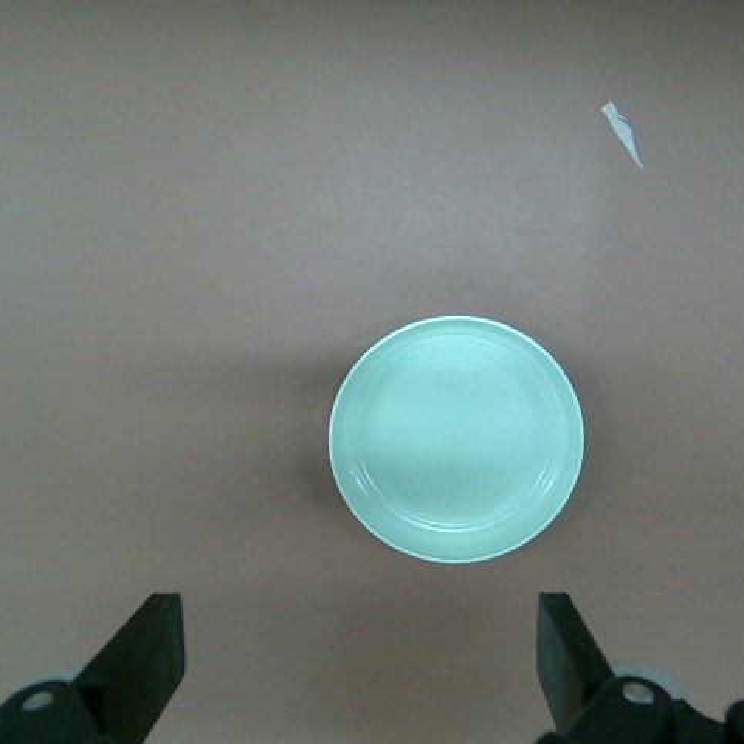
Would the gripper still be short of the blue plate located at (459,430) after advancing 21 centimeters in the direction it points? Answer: Yes
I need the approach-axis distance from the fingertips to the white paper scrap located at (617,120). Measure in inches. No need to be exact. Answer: Around 12 inches
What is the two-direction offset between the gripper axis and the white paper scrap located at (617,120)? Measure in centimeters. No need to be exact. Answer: 17 centimeters right; 23 centimeters up
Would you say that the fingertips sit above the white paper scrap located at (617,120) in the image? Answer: No
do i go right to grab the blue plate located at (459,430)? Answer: Yes
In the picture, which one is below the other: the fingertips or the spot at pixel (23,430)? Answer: The fingertips
